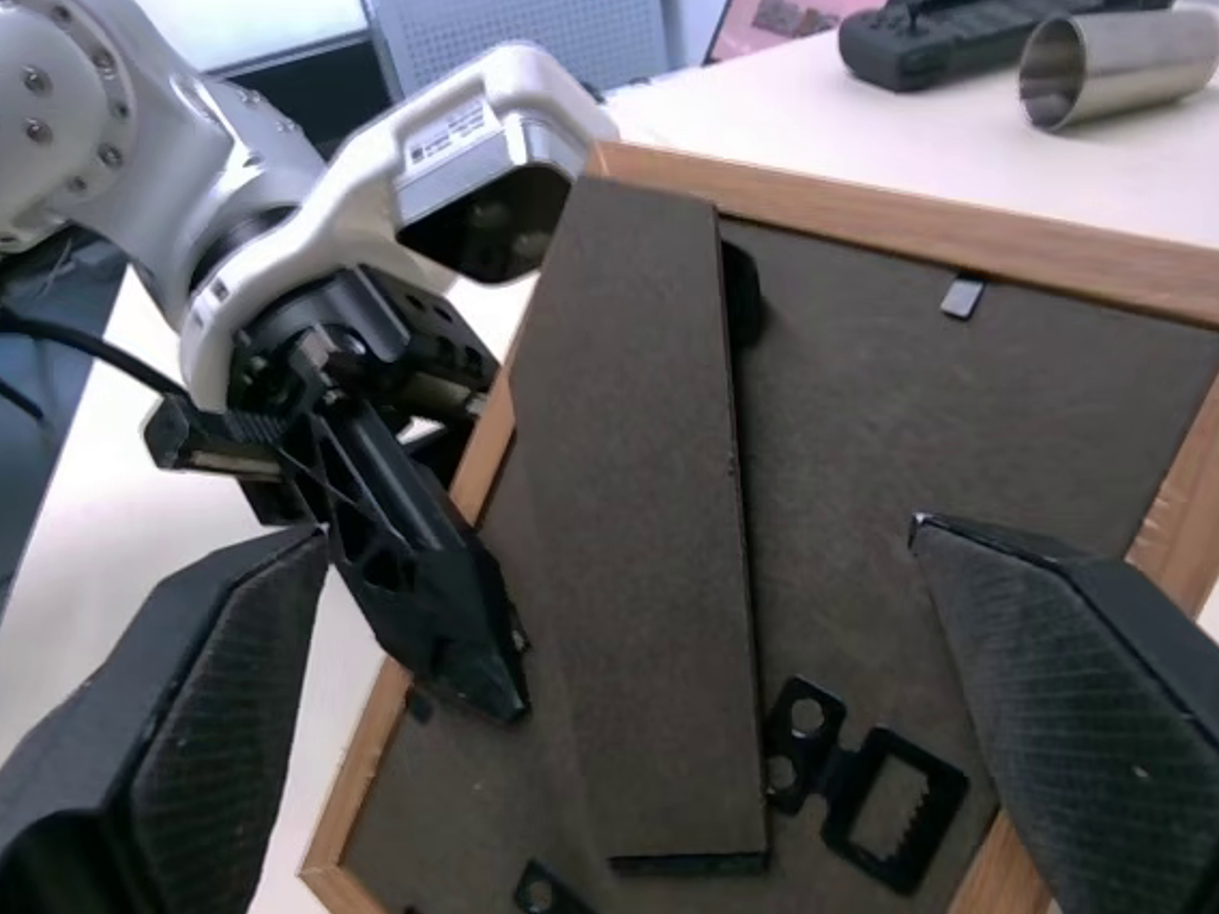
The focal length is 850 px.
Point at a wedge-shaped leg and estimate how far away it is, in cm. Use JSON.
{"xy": [642, 531], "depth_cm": 12.9}
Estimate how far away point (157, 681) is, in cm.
6.5
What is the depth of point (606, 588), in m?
0.131
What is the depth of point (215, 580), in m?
0.078
